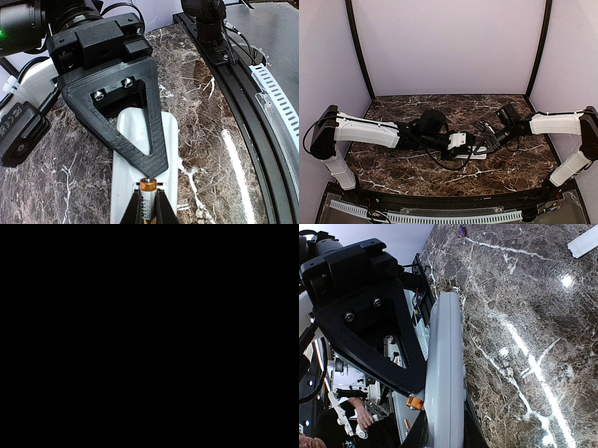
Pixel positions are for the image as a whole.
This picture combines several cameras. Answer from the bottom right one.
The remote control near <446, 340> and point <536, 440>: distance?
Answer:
About 17.9 cm apart.
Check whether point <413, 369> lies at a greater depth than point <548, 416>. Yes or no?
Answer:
No.
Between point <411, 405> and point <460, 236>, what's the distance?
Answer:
Close to 39.9 cm.
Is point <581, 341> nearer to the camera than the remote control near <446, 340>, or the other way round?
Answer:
The remote control near <446, 340> is closer.
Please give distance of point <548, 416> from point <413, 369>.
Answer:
16.6 cm or so.
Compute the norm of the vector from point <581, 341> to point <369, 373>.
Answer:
Around 19.5 cm.
